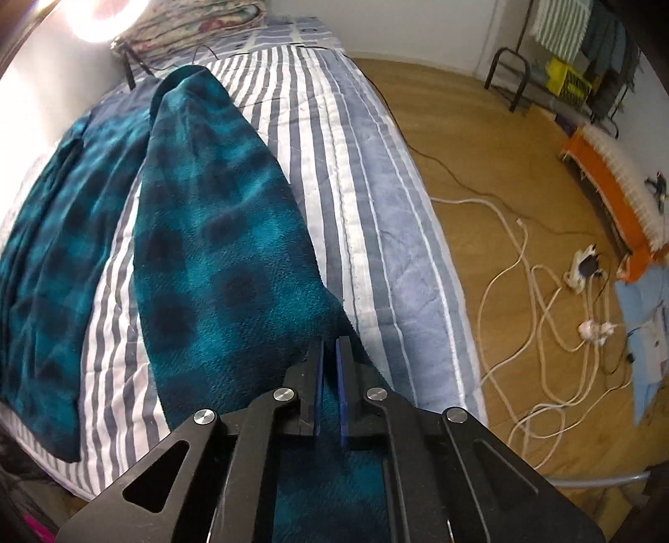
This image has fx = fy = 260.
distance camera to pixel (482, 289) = 20.3 inches
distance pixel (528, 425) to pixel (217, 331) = 26.2 inches
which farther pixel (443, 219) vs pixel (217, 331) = Pixel (443, 219)
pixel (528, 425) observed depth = 15.4 inches
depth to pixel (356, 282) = 6.4 inches
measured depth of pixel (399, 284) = 6.5 inches
